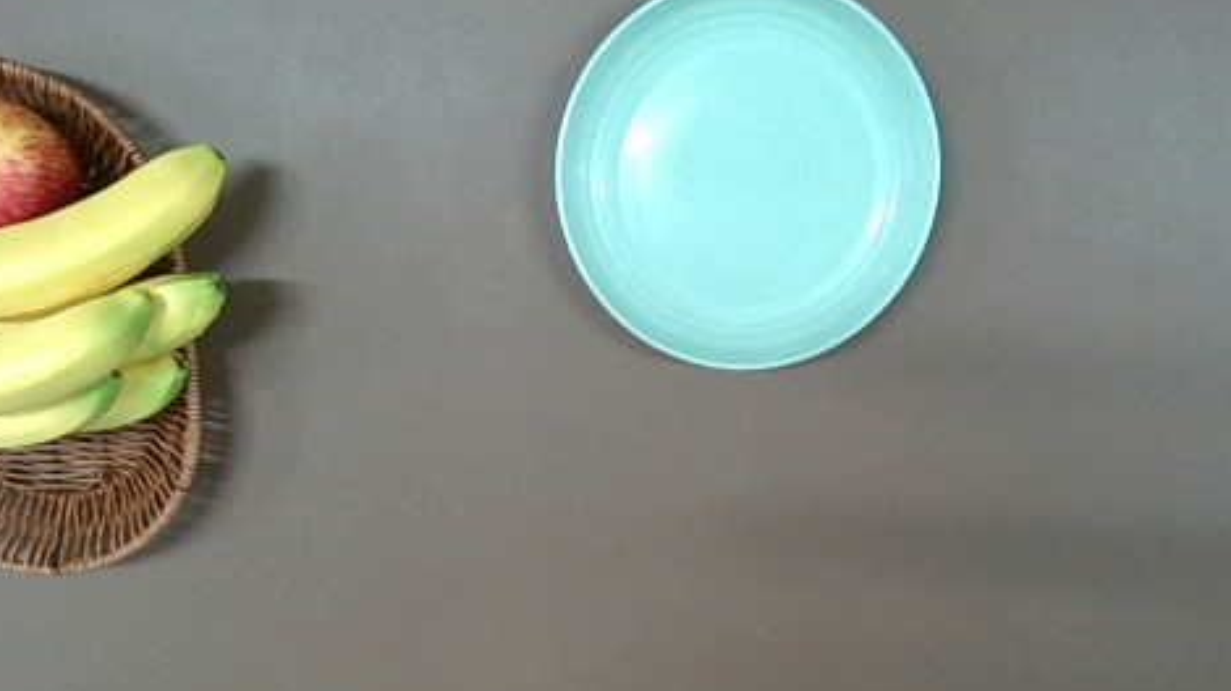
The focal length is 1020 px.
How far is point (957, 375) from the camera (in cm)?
57.4
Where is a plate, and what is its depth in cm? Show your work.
Position in the image: (747, 166)
Endpoints: (556, 170), (938, 170)
Apparent size = 938 - 556 = 382 px
Real size: about 19.8 cm
Distance = focal length * real size / apparent size = 1020 * 19.8 / 382 = 52.9 cm
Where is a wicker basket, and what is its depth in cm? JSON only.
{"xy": [66, 506], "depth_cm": 59.3}
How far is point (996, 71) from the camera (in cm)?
53.0
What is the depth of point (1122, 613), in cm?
61.2
